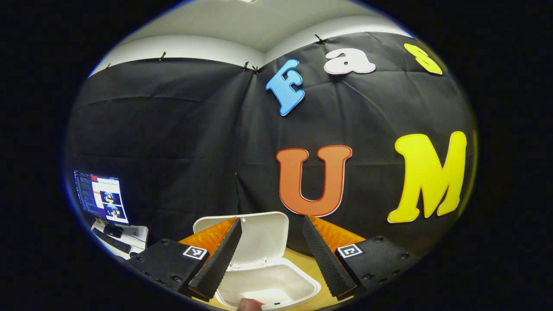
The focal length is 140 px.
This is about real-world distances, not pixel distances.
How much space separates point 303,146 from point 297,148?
32 mm

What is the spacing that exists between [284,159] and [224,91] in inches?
23.71

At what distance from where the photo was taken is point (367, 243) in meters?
0.06

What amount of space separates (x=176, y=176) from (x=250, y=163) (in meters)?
0.41

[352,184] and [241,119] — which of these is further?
[241,119]

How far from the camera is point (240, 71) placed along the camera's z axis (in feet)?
2.49

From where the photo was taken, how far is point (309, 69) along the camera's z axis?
19.99 inches

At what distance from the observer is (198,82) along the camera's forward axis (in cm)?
60.6

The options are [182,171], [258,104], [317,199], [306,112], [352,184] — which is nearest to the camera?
[352,184]

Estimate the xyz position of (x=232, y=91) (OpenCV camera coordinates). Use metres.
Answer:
(-0.270, -0.472, 0.735)

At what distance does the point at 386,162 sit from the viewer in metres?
0.31

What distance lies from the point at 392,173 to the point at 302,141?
1.161 feet

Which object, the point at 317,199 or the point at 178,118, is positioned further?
the point at 178,118

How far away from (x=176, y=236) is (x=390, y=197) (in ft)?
3.42

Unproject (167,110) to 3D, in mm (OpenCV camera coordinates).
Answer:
(-579, -293, 530)

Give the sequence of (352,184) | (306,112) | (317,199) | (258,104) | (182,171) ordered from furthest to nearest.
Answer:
(258,104) → (182,171) → (306,112) → (317,199) → (352,184)

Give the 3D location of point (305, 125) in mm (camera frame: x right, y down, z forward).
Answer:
(116, -152, 525)

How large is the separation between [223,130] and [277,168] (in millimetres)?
393

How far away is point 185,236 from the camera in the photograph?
567mm

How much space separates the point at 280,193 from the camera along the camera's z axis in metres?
0.56

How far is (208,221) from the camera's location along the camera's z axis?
18.3cm

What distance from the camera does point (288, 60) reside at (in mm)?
592

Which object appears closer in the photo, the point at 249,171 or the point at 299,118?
the point at 299,118
